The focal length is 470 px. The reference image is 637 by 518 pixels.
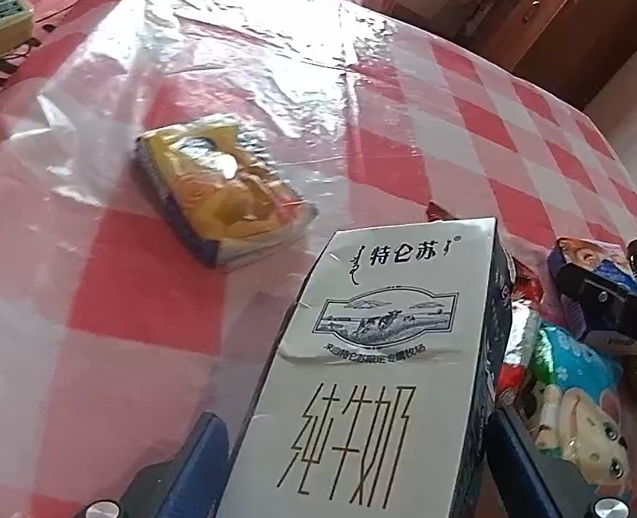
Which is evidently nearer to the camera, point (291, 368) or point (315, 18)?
point (291, 368)

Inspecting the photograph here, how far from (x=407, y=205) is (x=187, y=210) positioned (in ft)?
0.408

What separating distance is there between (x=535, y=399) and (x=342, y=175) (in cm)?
14.8

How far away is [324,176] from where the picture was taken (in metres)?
0.241

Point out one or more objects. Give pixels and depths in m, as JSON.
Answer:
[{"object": "yellow tissue pack", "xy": [225, 196], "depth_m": 0.186}, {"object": "wooden cabinet", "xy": [593, 4], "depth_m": 1.168}, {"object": "white milk carton", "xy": [356, 447], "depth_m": 0.097}, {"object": "checked table", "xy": [73, 349], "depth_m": 0.137}, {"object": "power strip", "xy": [8, 30], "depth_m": 0.349}]

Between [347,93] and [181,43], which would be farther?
[347,93]

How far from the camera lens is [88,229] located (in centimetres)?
16.7

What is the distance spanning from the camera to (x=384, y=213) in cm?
24.0

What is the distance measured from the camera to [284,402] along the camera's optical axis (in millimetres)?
114

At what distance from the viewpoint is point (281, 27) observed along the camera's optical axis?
34.1cm

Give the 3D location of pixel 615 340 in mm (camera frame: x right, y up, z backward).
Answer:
(165, -43, -221)

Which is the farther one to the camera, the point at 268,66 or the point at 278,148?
the point at 268,66

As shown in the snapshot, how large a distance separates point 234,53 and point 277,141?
94 millimetres

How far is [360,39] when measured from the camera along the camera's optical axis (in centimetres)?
38.4

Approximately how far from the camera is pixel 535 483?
0.077 meters

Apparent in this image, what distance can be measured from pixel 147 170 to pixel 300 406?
0.417 feet

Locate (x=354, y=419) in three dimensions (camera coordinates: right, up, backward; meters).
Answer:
(0.008, -0.036, -0.102)

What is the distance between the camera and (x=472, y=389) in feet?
0.309
